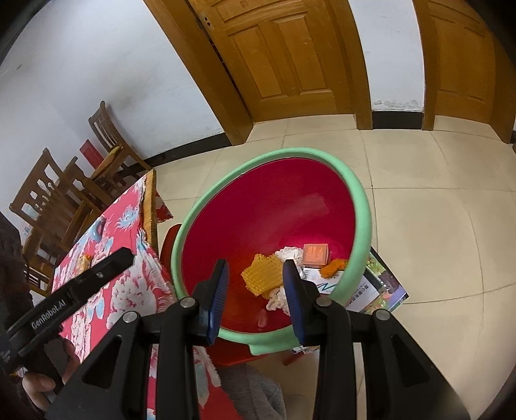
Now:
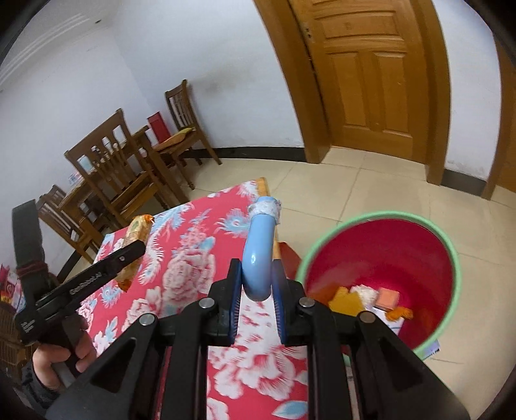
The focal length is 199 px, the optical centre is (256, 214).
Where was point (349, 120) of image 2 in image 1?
[264, 93]
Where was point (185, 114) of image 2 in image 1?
[111, 134]
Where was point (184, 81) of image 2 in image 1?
[102, 102]
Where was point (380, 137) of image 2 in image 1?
[299, 100]
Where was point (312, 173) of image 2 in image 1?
[238, 155]
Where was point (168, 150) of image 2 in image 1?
[101, 175]
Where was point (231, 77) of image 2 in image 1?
[142, 86]
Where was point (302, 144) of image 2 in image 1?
[222, 130]
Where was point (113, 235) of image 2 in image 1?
[59, 267]
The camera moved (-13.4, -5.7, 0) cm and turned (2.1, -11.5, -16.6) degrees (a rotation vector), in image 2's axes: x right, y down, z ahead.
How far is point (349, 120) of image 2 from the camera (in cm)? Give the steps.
In image 1: (264, 93)
Lens distortion: too large to triangulate
Estimated depth ~ 121.2 cm
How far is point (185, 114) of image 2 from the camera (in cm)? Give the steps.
In image 1: (111, 134)
Lens distortion: too large to triangulate
Estimated depth ~ 163.9 cm
